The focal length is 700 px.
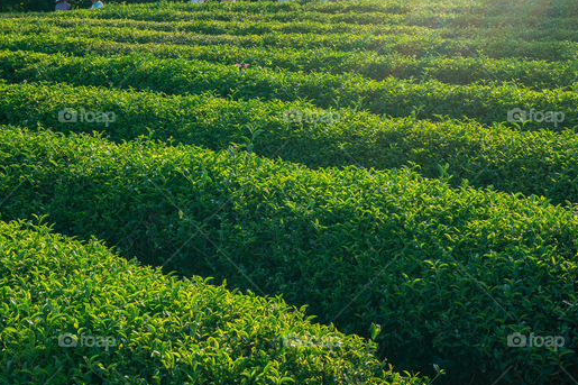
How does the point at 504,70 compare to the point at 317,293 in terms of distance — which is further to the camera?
the point at 504,70

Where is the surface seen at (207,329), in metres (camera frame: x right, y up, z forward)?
(-0.45, -0.75, 3.91)

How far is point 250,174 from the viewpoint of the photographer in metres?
6.17

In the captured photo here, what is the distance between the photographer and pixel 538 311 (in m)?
4.48

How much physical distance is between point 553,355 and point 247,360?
1913 mm

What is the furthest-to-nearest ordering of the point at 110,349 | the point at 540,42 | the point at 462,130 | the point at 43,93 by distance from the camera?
the point at 540,42 → the point at 43,93 → the point at 462,130 → the point at 110,349

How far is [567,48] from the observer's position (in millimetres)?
14063

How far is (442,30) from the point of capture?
56.9 ft

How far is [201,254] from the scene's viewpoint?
6.00 metres

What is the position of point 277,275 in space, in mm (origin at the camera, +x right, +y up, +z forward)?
(-87, -637, 5454)

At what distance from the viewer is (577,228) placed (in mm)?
4894

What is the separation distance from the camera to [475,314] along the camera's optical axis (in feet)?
15.0

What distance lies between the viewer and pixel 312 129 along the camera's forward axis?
795 cm

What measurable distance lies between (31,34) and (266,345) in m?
16.6

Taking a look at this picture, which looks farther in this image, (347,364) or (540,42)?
(540,42)

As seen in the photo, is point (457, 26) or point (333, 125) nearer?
point (333, 125)

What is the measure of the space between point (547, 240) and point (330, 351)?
197cm

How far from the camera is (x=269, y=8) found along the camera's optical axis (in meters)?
23.8

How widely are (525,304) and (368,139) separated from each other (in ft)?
11.6

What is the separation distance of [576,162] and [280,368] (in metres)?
4.39

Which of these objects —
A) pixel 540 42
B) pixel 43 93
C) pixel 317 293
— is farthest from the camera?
pixel 540 42

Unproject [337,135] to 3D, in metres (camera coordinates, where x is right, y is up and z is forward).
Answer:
(0.54, 0.65, 7.81)

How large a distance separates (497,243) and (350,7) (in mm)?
19265
